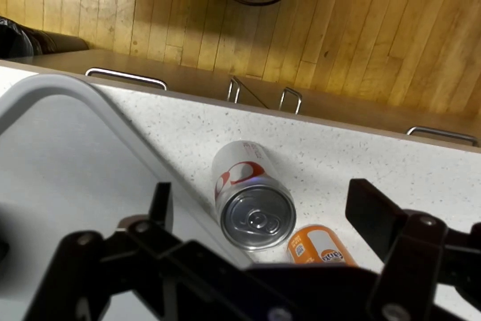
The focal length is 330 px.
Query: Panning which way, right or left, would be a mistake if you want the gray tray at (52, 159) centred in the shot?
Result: right
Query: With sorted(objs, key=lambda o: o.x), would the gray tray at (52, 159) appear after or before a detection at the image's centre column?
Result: before
